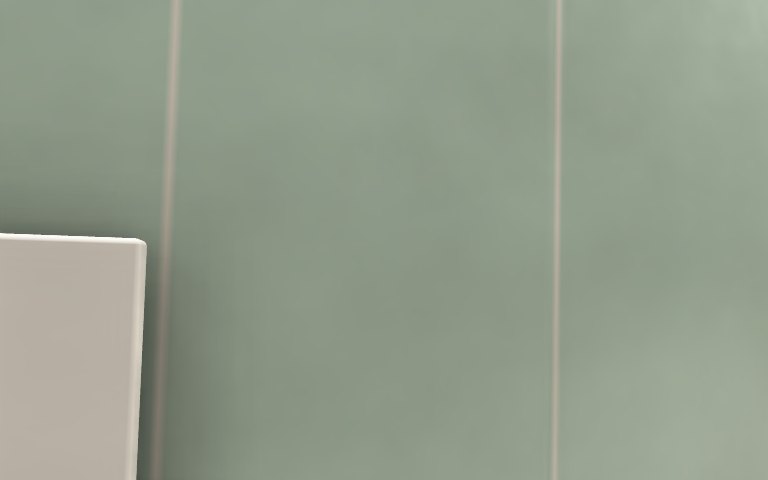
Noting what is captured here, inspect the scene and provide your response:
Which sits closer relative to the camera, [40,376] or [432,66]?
[40,376]

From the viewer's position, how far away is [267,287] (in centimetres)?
21.3

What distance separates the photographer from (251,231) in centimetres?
21.2

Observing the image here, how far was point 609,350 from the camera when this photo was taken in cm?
27.2

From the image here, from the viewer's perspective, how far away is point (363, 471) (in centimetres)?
22.4

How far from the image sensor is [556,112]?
0.27 metres

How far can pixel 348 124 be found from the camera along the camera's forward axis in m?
0.23

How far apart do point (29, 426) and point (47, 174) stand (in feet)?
0.28

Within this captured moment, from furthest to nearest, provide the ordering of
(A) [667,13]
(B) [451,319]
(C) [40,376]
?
(A) [667,13] > (B) [451,319] > (C) [40,376]

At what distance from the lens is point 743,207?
30.9 cm

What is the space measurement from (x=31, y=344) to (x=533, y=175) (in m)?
0.21

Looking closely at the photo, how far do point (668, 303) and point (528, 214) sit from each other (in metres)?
0.10

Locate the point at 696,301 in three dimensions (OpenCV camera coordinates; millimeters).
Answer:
(174, 34, 294)

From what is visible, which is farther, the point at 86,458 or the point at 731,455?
the point at 731,455

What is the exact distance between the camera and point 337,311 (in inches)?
8.77

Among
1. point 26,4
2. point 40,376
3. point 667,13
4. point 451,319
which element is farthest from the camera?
point 667,13

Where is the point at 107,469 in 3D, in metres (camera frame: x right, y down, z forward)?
(-0.084, 0.070, 0.160)

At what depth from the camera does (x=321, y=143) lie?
0.732 feet

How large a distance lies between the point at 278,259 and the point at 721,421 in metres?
0.26

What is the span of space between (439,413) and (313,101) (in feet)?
0.48

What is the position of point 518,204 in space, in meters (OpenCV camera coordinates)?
(0.065, -0.017, 0.256)

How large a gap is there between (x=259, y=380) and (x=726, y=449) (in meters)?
0.27

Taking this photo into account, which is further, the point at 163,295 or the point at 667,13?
the point at 667,13
